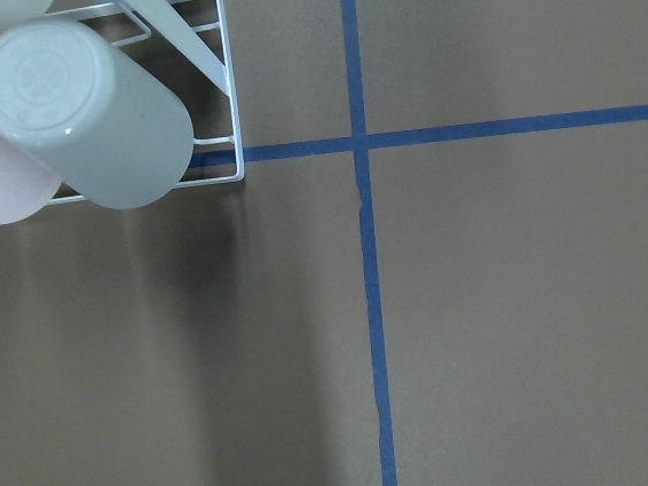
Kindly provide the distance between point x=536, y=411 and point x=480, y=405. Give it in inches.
1.5 inches

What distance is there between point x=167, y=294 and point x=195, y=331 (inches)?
1.3 inches

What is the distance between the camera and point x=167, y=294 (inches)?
14.8 inches

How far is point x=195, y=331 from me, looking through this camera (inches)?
14.7 inches

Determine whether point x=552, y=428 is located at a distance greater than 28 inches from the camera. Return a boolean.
false

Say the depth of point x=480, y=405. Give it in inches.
13.9 inches

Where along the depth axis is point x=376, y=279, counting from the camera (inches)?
14.2 inches

